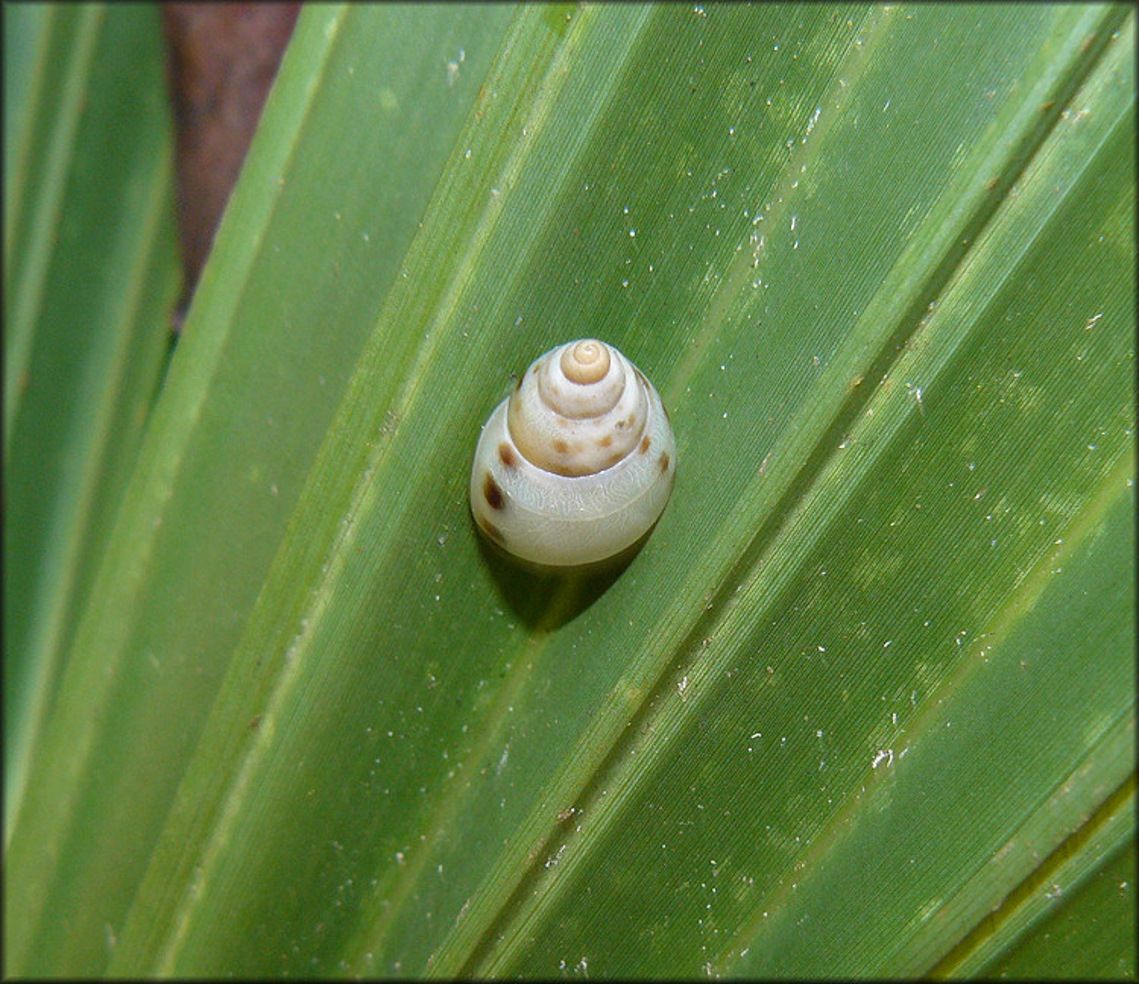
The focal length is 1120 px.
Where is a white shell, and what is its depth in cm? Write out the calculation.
Position in the image: (574, 460)
Edges: (526, 561), (623, 357)
Apparent span = sqrt((623 - 526)^2 + (561 - 357)^2) = 226 px
Actual span: about 1.6 cm
Distance = focal length * actual span / apparent span = 1120 * 1.6 / 226 = 7.9 cm
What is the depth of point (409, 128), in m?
0.093
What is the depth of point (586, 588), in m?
0.084
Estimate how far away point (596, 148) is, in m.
0.077
